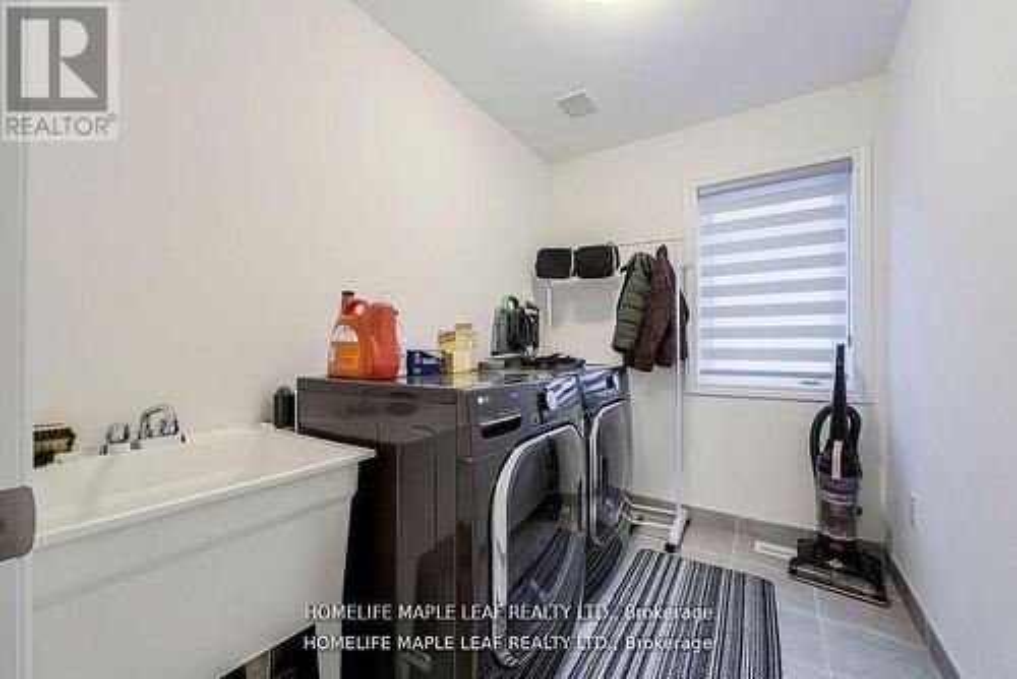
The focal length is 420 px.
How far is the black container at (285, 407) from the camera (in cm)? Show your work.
Edge pixels: (284, 385), (284, 428)
Actual size ≈ 14.3 cm
Size in pixels = 428 - 385 = 43 px
Distance = focal length × actual size / size in pixels = 420 × 14.3 / 43 = 139.7 cm
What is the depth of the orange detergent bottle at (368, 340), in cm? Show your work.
Edge pixels: (352, 291), (352, 378)
Actual size ≈ 28.7 cm
Size in pixels = 378 - 291 = 87 px
Distance = focal length × actual size / size in pixels = 420 × 28.7 / 87 = 138.6 cm
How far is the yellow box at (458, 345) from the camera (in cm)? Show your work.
Edge pixels: (459, 322), (459, 373)
Actual size ≈ 20.0 cm
Size in pixels = 373 - 322 = 51 px
Distance = focal length × actual size / size in pixels = 420 × 20.0 / 51 = 164.7 cm
